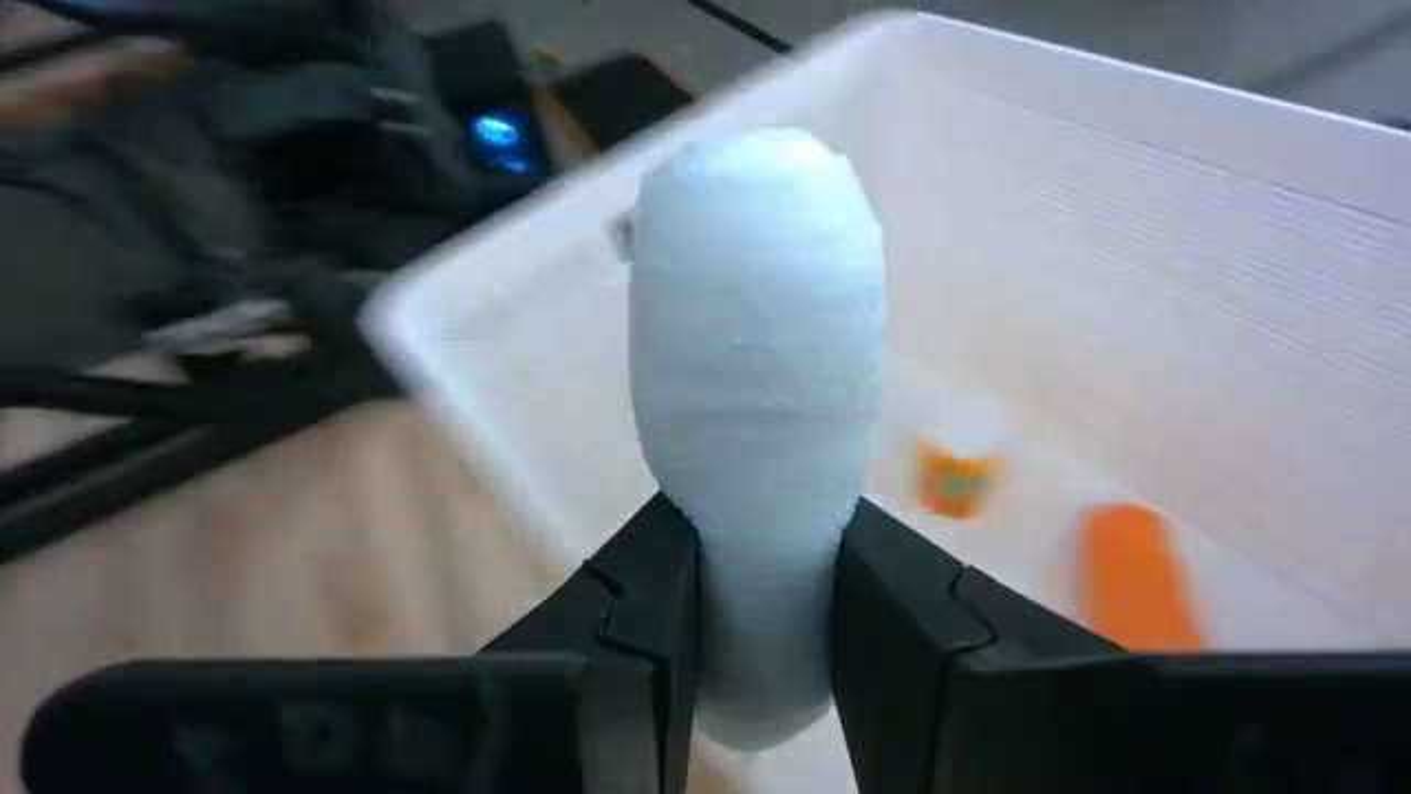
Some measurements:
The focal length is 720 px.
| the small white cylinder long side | 0.081 metres |
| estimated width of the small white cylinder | 0.028 metres |
